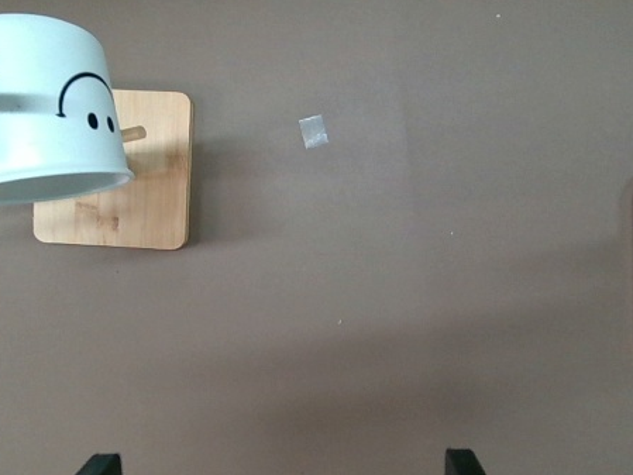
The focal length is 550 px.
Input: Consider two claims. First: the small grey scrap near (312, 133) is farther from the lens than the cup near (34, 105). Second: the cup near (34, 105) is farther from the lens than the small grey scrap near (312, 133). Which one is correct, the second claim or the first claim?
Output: The first claim.
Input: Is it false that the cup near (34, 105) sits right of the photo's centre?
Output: Yes.
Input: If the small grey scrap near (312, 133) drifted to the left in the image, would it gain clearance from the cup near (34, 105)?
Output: No.
